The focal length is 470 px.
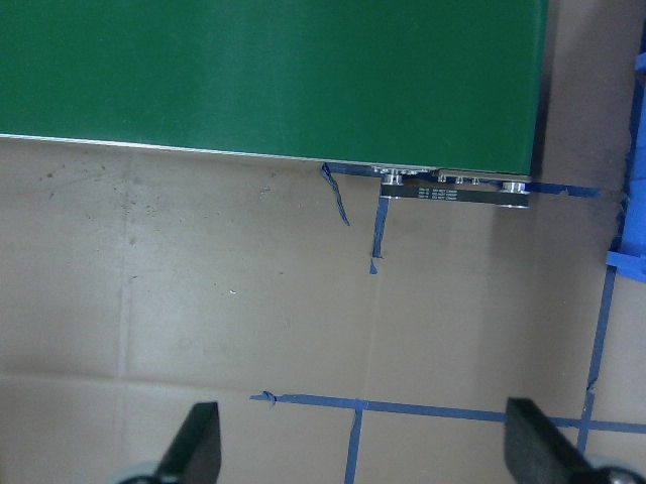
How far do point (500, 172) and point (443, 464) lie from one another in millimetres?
309

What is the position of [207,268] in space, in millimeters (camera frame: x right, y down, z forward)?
(-118, 27, 472)

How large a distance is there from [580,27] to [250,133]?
0.34 m

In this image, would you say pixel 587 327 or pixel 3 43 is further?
pixel 587 327

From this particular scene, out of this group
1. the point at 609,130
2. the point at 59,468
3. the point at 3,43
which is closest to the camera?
the point at 3,43

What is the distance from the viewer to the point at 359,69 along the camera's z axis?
38.7 centimetres

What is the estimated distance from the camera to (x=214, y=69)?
387 mm

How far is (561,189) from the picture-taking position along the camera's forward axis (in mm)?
465

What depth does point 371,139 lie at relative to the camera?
1.285ft

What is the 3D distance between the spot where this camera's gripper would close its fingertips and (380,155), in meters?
0.27

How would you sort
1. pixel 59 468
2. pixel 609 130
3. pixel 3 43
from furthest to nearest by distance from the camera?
pixel 59 468
pixel 609 130
pixel 3 43

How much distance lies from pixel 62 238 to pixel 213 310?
0.17 m

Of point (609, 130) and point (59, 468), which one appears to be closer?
point (609, 130)

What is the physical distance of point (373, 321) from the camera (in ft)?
1.57

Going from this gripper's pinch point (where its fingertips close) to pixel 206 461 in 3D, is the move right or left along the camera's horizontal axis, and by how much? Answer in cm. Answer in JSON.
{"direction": "left", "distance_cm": 4.5}

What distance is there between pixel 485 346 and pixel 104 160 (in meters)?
0.42

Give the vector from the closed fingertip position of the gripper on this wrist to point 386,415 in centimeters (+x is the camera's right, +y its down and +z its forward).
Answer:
(5.2, 12.3, 32.7)

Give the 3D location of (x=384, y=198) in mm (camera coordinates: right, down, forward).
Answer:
(58, -44, 465)

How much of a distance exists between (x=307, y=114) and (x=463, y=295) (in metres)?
0.24

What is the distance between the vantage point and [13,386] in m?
0.48

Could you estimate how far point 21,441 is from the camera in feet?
1.60

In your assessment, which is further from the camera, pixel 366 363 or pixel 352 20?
pixel 366 363

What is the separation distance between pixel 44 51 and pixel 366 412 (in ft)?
1.46

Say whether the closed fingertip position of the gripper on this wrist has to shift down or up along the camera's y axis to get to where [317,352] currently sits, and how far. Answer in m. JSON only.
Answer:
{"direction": "down", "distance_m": 0.055}

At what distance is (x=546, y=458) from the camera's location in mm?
118

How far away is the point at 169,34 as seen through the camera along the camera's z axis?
0.38 meters

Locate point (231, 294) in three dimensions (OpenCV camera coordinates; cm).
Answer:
(-9.4, 5.4, 47.4)
